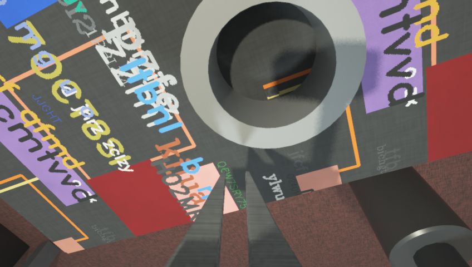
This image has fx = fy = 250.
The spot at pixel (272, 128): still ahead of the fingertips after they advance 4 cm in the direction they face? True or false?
False

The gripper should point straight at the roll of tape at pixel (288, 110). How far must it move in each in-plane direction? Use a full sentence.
Pointing the fingers straight at the roll of tape calls for a shift of 3.8 cm to the right and 2.6 cm up.

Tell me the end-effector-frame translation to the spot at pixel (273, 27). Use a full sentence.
For the jaws to reach the spot at pixel (273, 27), they need to travel 2.6 cm to the right, 8.0 cm up and 6.9 cm forward.

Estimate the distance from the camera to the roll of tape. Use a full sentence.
From the look of it, the roll of tape is 18.2 cm from the camera.

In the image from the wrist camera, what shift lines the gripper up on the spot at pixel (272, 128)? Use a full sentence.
In the wrist camera view, aligning the jaws with the spot at pixel (272, 128) takes a move of 2.5 cm to the right and 2.1 cm up.

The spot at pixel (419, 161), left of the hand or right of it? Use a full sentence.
Relative to the end effector, the spot at pixel (419, 161) falls on the right.

